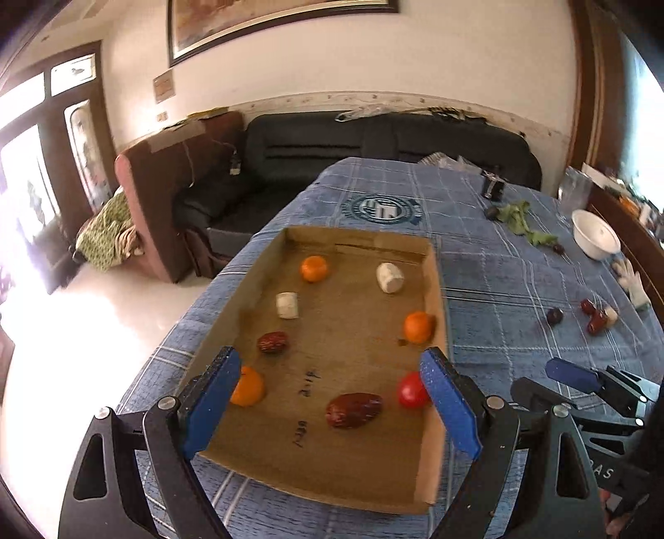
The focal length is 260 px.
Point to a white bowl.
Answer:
[596, 234]

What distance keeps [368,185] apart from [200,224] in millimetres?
1053

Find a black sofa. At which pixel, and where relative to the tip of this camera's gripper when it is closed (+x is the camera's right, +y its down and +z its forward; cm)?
(374,141), offset (23.4, -78.2, 109.9)

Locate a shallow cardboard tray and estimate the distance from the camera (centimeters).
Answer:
(437,290), 25.3 centimeters

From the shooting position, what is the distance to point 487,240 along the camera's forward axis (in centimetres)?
37.9

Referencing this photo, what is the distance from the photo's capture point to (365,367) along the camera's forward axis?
223mm

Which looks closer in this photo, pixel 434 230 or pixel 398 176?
pixel 434 230

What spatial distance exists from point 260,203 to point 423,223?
111.2 centimetres

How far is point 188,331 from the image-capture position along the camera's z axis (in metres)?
0.25

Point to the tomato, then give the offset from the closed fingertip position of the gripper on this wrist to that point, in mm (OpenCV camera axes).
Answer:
(412,390), offset (64, 52, 49)

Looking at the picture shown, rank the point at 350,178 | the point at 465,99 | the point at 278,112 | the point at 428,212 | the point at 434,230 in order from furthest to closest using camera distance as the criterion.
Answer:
the point at 278,112
the point at 465,99
the point at 350,178
the point at 428,212
the point at 434,230

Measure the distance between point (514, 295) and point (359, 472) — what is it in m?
0.29

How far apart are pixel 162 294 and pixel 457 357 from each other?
167.3 cm

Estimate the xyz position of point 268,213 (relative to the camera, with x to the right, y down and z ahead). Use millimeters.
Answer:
(-316, -335, 1242)

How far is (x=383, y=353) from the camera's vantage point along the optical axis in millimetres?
234

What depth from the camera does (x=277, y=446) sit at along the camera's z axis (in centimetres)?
16.8

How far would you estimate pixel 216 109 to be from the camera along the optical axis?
1290 millimetres

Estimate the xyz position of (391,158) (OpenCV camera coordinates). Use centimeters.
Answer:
(32.7, -65.0, 123.5)

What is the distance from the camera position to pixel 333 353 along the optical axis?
9.25 inches

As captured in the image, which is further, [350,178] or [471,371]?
[350,178]

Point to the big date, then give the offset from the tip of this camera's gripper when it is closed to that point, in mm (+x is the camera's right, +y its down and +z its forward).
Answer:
[354,409], offset (18, 63, 42)

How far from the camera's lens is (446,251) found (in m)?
0.34

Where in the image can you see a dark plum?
(555, 316)
